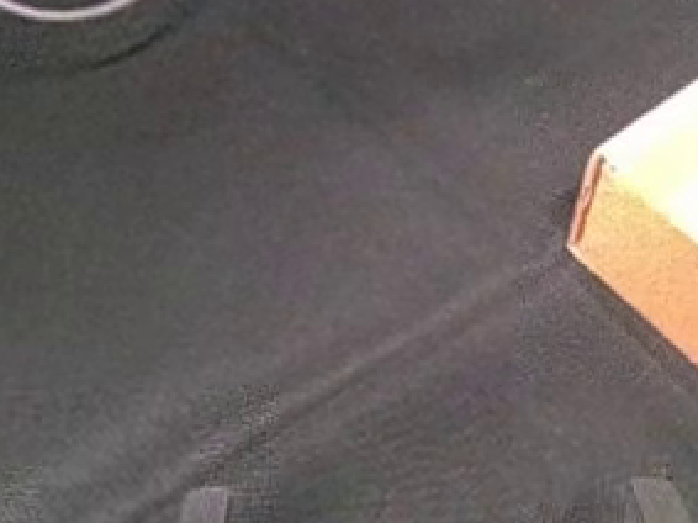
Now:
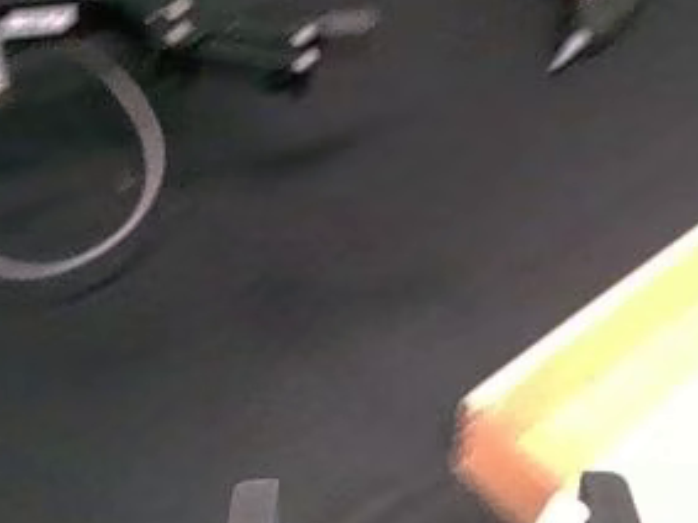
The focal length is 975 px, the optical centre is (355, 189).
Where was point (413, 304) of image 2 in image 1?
[503, 75]
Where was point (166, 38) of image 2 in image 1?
out of view
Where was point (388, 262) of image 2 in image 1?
[471, 30]
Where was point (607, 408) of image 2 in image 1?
out of view
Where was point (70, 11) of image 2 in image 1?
out of view
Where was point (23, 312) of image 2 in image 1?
[43, 79]
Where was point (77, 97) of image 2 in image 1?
out of view
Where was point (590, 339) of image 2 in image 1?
out of view
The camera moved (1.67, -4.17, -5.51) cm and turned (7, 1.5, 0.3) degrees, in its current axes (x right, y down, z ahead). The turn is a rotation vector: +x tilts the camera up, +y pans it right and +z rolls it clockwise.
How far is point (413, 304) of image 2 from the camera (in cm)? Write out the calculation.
Match in image 1: (503, 75)
Lens distortion: small
Corrected for the turn = (503, 75) rotated by (-7, -1.5, -0.3) degrees = (476, 194)
Disparity in y = 194 − 304 = -110 px
Pixels from centre = 194 − 189 = 5 px
Depth = (focal length × move down − pixels from centre × move ahead) ÷ disparity = (975 × (-4.17) − 5 × (-5.51)) ÷ (-110) = (-4065.75 − (-27.55)) ÷ (-110) = -4038.2 ÷ (-110) = 36.7 cm
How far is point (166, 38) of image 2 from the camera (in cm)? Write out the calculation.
Match in image 1: out of view, so can't triangulate
Depth ≈ 30.6 cm
